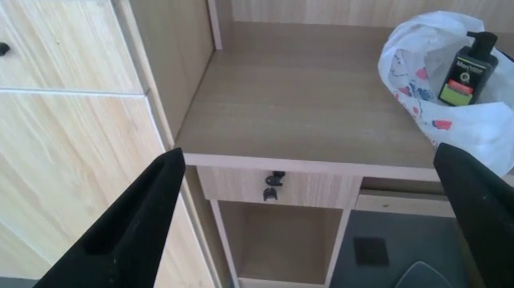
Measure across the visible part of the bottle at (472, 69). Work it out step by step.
Actual size ≈ 6.2 cm
Edges: (454, 60), (488, 77)
Size in the image = sqrt((488 - 454)^2 + (77 - 60)^2) = 38 px
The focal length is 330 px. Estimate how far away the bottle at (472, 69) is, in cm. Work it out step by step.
Distance = focal length * actual size / size in the image = 330 * 6.2 / 38 = 53.8 cm
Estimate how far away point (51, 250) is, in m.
0.81
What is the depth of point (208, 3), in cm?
64.5
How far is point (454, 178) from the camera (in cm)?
11.5
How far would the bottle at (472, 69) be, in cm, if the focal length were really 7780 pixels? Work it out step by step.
Distance = focal length * actual size / size in the image = 7780 * 6.2 / 38 = 1269.4 cm
